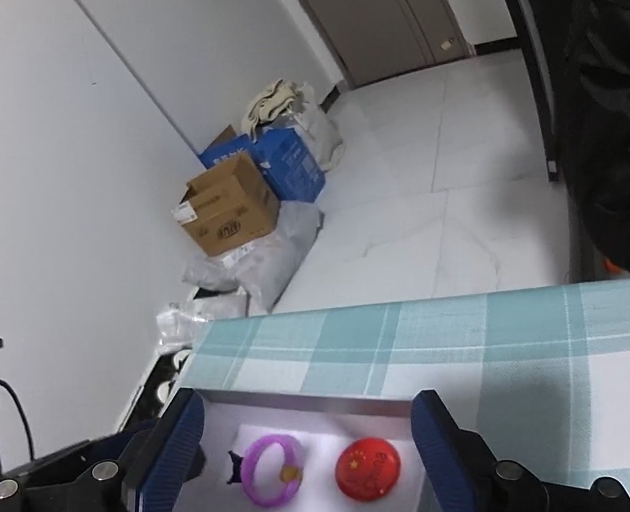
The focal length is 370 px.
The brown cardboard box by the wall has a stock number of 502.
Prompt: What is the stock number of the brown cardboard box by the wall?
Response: 502

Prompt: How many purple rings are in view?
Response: Just one

Prompt: Please estimate how far the badge near (367, 468) lies from the tray near (300, 400). Use a full sentence.
Response: The segment joining the badge near (367, 468) and the tray near (300, 400) has a length of 0.061 meters.

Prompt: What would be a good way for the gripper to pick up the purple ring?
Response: Pinch its band gently

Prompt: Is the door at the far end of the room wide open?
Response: No, the door is closed.

